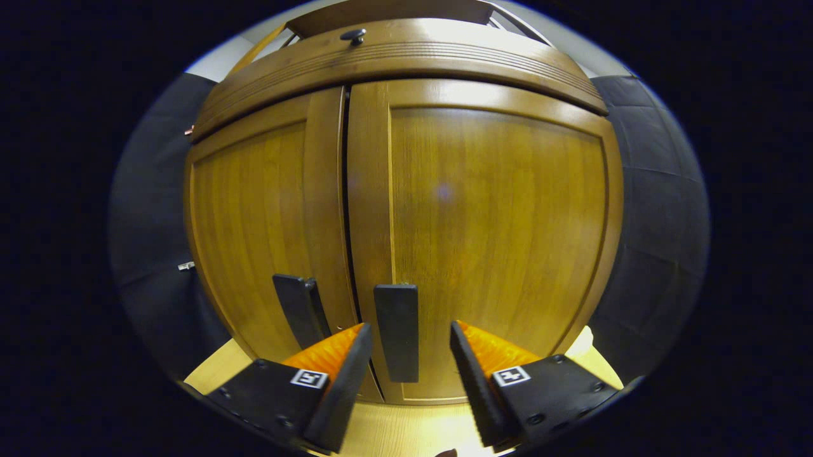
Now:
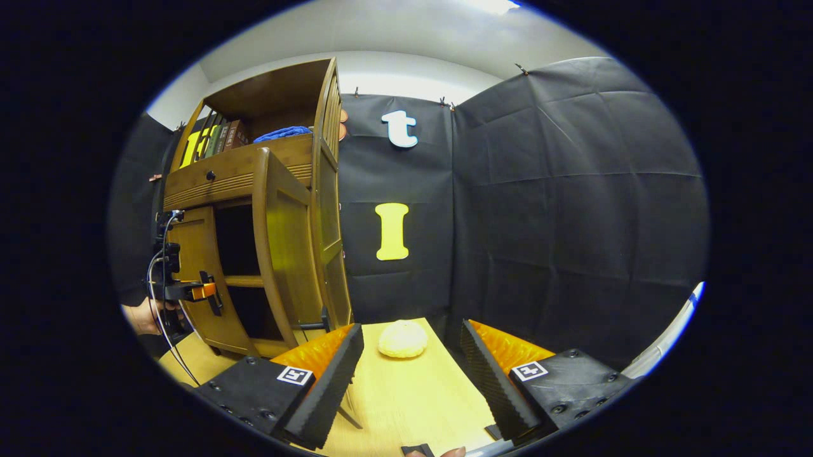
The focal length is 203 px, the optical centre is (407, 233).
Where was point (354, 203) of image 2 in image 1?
hidden
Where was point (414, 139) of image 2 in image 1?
hidden
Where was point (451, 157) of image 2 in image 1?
hidden
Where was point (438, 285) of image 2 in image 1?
hidden
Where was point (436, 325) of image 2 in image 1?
hidden
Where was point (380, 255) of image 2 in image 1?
hidden
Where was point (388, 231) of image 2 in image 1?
hidden
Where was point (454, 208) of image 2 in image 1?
hidden
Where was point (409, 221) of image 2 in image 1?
hidden
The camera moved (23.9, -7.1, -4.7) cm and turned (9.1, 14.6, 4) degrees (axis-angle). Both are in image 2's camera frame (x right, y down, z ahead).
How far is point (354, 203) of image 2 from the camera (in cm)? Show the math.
Match in image 1: hidden, so can't triangulate
Estimated depth ≈ 93.8 cm
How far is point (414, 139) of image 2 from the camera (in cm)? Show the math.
Match in image 1: hidden, so can't triangulate
Estimated depth ≈ 98.8 cm
